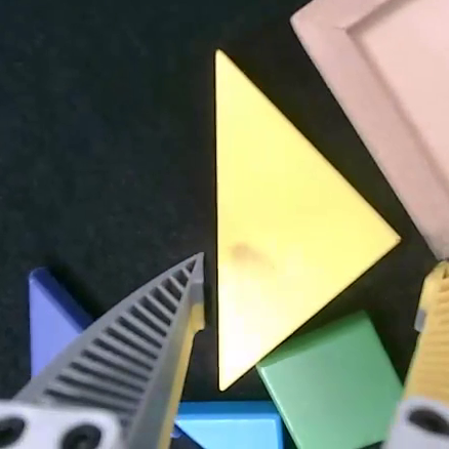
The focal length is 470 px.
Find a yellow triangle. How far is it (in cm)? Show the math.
Location: (299, 234)
Edge pixels: (219, 220), (382, 218)
Apparent size = √((382 − 219)² + (220 − 218)²) = 163 px
Actual size ≈ 4.4 cm
Distance from the camera = focal length × actual size ÷ apparent size = 470 × 4.4 ÷ 163 = 12.7 cm
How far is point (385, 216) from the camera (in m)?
0.13
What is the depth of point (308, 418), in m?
0.13
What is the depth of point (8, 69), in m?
0.14
